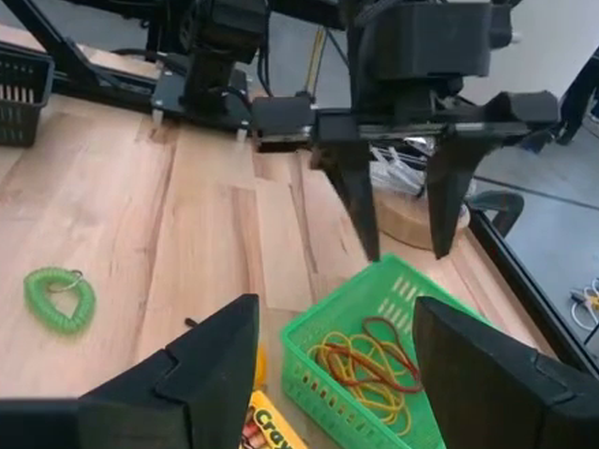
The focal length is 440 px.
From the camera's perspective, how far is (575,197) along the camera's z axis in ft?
11.15

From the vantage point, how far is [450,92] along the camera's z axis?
0.818 feet

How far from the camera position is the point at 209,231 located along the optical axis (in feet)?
1.37

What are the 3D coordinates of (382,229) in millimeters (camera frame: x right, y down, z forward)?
(95, 7, 507)

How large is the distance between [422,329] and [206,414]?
2.17 inches

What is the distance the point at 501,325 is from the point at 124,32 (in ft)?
2.74

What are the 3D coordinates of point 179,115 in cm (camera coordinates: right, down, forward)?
(-14.9, -13.5, 55.6)

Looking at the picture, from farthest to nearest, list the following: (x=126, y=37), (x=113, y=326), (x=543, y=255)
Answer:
1. (x=543, y=255)
2. (x=126, y=37)
3. (x=113, y=326)

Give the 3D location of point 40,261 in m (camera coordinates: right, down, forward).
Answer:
(-0.193, 0.028, 0.329)

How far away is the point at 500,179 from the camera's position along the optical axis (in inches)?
127.20

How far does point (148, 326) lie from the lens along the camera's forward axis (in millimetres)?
311

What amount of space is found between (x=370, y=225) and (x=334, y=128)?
60 millimetres

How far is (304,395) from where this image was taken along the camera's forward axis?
278 millimetres

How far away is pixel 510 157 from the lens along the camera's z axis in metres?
3.73

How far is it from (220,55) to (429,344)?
521 millimetres

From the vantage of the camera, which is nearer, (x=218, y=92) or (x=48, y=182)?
(x=48, y=182)

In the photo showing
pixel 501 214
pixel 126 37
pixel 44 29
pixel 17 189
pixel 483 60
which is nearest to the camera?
pixel 483 60

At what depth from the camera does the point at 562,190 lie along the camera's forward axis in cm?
345.7

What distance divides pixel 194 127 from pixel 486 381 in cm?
54.9

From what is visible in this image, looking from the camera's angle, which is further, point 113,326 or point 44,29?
point 44,29

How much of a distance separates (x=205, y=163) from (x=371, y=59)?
309mm

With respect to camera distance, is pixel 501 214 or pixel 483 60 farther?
pixel 501 214

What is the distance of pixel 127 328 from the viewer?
1.002 feet
